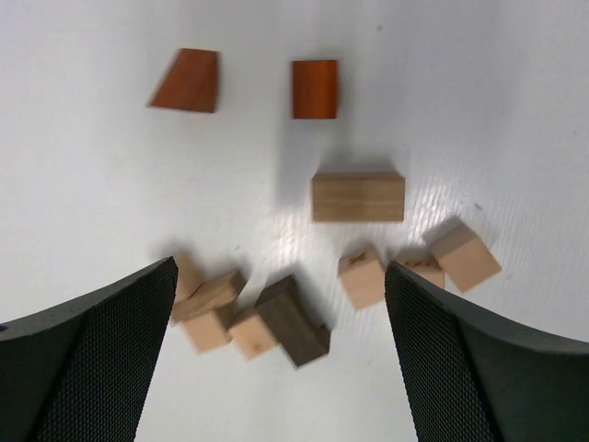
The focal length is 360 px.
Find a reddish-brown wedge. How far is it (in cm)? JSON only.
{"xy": [187, 80], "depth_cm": 23.5}
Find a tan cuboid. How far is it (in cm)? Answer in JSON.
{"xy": [357, 196], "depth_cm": 23.3}
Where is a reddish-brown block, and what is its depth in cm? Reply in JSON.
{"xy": [315, 88], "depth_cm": 22.9}
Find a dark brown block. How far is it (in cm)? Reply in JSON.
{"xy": [293, 319], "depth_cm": 26.1}
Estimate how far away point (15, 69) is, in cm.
27.4
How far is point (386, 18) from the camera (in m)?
0.229
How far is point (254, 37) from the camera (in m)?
0.244
